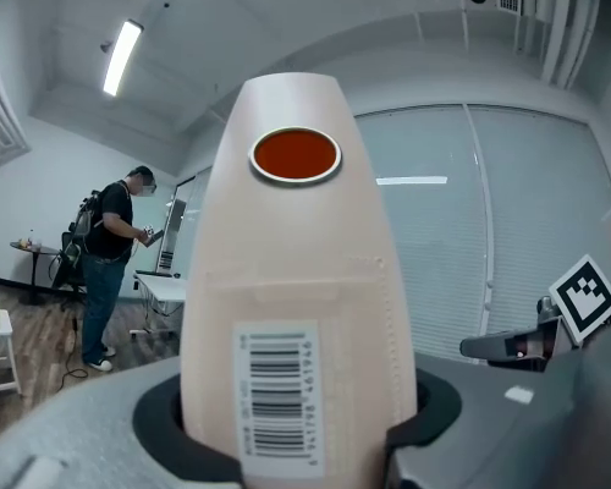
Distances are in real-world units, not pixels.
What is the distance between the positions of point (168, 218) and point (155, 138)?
1.72 meters

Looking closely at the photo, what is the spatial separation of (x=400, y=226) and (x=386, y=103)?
110.5 cm

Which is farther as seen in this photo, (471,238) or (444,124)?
(444,124)

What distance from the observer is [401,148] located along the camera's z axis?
3.668 ft

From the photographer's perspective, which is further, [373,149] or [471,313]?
[373,149]

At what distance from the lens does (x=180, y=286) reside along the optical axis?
64.82 inches

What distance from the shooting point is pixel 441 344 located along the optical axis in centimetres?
73.1

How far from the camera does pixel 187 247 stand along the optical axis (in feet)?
7.48

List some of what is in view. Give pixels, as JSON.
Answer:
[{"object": "box", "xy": [297, 316]}]

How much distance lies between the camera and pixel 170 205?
10.817 ft

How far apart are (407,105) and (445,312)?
1.47 metres

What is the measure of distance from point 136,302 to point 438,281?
4244mm

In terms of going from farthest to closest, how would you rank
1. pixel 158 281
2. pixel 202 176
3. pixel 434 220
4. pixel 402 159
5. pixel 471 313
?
pixel 202 176, pixel 158 281, pixel 402 159, pixel 434 220, pixel 471 313

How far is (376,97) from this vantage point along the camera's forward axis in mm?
1328

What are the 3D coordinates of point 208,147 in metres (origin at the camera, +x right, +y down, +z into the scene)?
(-1.672, -1.715, 2.818)

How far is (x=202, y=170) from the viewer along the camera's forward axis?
2672 mm

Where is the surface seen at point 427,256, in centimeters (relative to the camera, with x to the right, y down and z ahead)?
(65.4, 5.5, 88.9)

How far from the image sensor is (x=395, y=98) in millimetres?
1235
